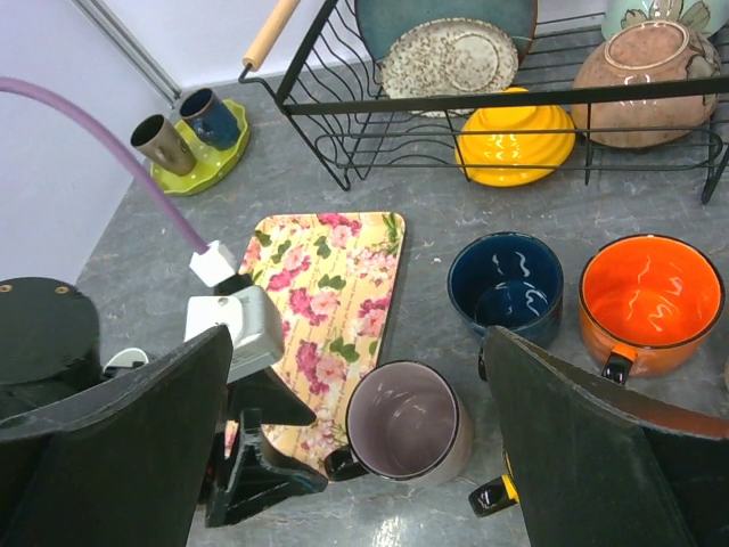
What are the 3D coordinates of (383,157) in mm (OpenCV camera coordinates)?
(27, -153, 584)

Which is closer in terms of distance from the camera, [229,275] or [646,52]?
[229,275]

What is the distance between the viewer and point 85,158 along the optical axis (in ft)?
2.610

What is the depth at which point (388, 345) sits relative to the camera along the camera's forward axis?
45.8 centimetres

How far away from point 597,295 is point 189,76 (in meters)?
0.868

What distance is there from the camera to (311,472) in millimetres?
313

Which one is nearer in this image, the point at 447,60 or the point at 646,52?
the point at 646,52

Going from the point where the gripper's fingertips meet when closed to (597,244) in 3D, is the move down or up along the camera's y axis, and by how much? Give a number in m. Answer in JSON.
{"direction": "up", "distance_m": 0.049}

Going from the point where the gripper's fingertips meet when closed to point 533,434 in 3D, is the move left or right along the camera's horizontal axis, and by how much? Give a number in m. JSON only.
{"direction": "right", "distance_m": 0.043}

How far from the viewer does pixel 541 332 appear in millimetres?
351

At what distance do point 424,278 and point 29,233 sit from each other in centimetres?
66.6

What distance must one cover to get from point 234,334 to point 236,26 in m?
0.710

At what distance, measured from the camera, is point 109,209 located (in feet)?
2.764

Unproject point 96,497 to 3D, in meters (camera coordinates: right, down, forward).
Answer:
(-0.044, 0.037, 0.073)

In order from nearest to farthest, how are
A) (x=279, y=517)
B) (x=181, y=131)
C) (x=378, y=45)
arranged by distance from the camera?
(x=279, y=517), (x=378, y=45), (x=181, y=131)

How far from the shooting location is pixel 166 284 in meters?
0.635

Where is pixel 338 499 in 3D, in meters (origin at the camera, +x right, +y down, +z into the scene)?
(-0.022, 0.206, 0.405)

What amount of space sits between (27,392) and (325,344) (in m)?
0.314

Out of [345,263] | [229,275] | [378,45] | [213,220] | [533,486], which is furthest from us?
[213,220]

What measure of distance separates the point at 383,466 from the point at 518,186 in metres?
0.325

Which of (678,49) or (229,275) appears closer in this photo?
(229,275)

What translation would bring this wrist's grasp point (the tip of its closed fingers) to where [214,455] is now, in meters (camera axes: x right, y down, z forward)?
(-0.089, 0.090, 0.122)

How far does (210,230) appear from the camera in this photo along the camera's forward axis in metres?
0.653

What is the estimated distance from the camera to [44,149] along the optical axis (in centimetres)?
73.5

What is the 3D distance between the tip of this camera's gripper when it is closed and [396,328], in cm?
31.9

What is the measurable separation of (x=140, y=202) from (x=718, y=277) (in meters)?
0.786

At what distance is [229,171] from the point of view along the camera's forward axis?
699mm
